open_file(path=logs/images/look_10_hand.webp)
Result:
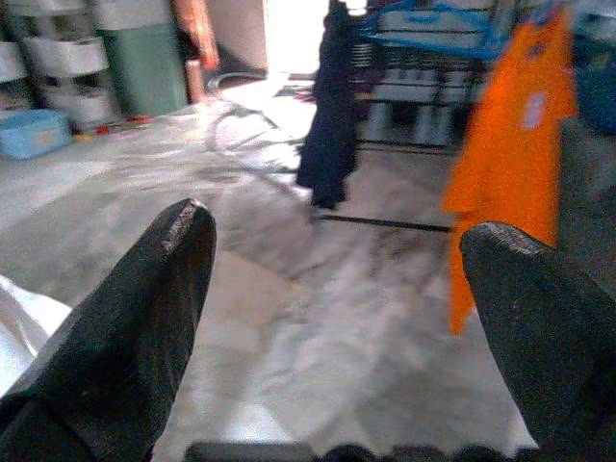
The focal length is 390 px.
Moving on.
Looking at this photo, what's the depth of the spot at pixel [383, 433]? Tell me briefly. 79.8 centimetres from the camera.
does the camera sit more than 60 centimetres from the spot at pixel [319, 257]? Yes
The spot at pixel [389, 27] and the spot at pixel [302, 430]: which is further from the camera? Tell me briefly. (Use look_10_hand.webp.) Looks like the spot at pixel [389, 27].
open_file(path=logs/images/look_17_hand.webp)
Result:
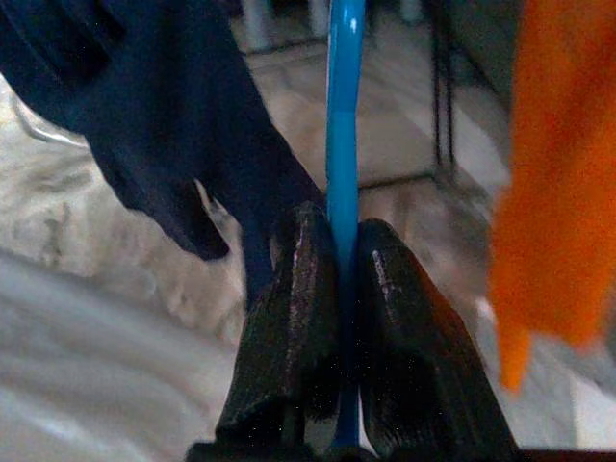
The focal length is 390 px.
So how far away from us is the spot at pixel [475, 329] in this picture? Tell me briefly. Roughly 71.0 centimetres.
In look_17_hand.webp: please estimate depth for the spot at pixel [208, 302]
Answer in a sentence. I'd estimate 82.3 centimetres.
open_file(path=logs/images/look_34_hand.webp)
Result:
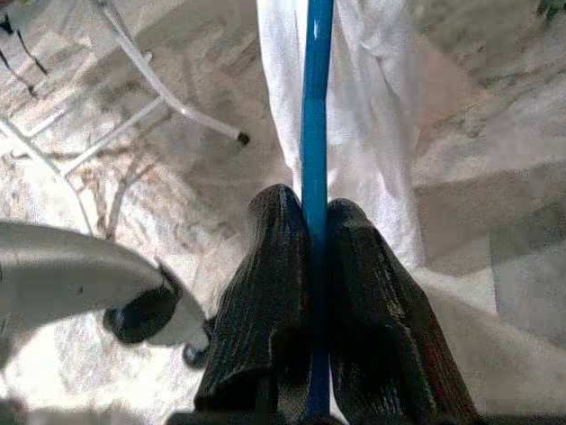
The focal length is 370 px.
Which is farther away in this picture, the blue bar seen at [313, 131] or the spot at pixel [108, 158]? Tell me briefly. The spot at pixel [108, 158], I'd say.
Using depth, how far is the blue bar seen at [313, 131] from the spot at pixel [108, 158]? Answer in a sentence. The distance is about 114.0 centimetres.
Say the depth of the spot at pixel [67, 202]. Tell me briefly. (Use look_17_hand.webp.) Close to 107.5 centimetres.
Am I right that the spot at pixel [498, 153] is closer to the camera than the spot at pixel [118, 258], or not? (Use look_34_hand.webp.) No
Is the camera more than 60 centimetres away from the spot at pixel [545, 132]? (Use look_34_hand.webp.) Yes
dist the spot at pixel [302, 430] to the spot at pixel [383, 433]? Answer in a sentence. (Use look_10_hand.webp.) The distance is about 16.9 centimetres.
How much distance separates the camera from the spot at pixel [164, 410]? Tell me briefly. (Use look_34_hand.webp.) 75.8 centimetres.
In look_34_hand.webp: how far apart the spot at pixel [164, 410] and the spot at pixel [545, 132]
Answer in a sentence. That's roughly 104.1 centimetres.
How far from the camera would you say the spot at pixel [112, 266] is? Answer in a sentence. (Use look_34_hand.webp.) Its depth is about 37.0 centimetres.
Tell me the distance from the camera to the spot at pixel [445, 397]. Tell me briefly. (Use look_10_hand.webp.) Around 85.4 centimetres.
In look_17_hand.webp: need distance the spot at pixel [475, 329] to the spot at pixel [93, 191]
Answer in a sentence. My estimate is 102.4 centimetres.
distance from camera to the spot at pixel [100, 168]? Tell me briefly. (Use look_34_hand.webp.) Somewhere near 107.5 centimetres.
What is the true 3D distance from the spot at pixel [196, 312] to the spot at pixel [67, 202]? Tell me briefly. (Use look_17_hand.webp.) 56.5 centimetres
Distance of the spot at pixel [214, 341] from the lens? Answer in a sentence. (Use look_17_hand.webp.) I'd estimate 76.8 centimetres.
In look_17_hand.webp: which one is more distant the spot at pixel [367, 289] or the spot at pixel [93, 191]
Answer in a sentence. It would be the spot at pixel [93, 191].
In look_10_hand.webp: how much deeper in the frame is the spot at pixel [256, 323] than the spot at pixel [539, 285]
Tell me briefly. by 94.9 centimetres
